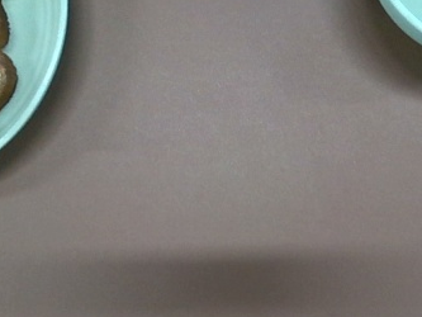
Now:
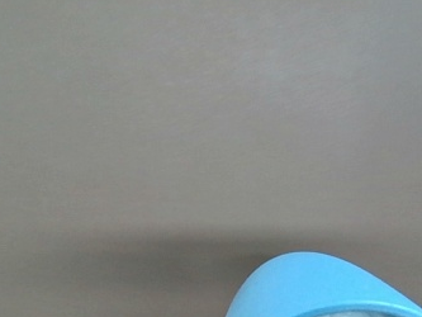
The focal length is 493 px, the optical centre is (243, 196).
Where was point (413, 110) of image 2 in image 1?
out of view
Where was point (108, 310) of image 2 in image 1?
out of view
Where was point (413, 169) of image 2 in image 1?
out of view
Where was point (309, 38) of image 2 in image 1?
[415, 225]
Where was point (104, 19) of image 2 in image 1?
[204, 212]
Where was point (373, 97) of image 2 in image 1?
out of view
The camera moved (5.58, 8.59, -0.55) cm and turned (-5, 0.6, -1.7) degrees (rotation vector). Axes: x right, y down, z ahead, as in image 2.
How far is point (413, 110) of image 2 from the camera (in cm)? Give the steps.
In image 1: out of view, so can't triangulate
Estimated depth ≈ 28.7 cm
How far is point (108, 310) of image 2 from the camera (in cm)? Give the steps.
In image 1: out of view, so can't triangulate
Estimated depth ≈ 30.0 cm
